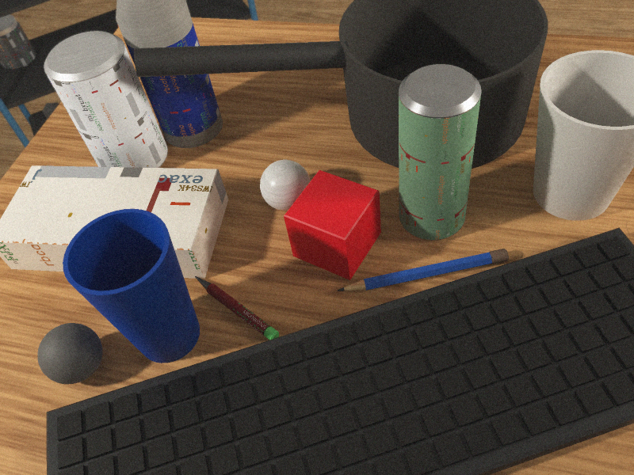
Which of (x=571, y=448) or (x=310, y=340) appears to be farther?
(x=310, y=340)

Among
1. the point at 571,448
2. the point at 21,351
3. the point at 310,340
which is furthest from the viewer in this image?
the point at 21,351

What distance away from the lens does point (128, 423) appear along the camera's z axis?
39.0 cm

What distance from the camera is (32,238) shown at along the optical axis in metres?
0.471

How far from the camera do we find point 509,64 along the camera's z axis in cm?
56.5

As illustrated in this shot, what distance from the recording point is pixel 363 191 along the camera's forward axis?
44.5cm

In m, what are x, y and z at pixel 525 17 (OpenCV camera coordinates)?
(0.182, -0.192, 0.520)

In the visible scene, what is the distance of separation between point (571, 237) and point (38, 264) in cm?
43.0

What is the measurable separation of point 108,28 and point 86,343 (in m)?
1.422

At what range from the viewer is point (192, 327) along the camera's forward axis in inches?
16.75

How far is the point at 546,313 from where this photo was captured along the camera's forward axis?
405 mm

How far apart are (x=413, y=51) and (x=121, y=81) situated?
0.961 feet

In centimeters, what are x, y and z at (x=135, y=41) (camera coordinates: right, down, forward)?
(-14.9, -16.1, 48.7)

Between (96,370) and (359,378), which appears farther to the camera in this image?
(96,370)

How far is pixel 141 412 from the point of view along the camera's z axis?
397 mm

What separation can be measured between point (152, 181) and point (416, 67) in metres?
0.292

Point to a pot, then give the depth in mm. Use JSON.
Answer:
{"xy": [395, 55], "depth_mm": 605}

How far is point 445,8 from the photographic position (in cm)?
57.1

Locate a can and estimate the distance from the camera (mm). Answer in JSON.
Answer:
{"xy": [436, 149], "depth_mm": 393}

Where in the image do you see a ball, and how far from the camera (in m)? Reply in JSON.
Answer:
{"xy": [70, 353], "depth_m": 0.403}

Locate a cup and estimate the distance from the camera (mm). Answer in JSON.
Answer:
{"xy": [144, 302], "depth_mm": 361}
